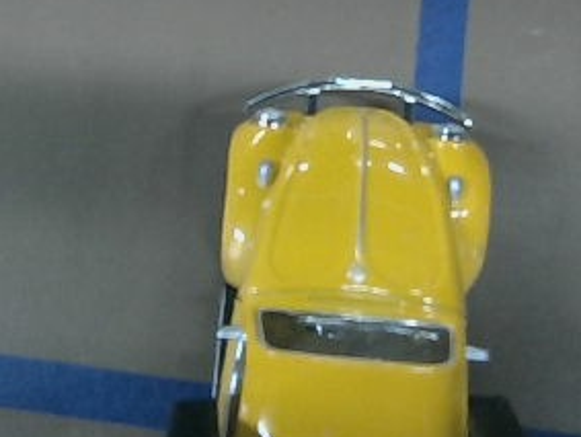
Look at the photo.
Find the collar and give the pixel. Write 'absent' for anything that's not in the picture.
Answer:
absent
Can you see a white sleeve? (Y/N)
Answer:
N.
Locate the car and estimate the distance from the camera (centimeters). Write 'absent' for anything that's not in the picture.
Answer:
x=356, y=284, 15.0cm
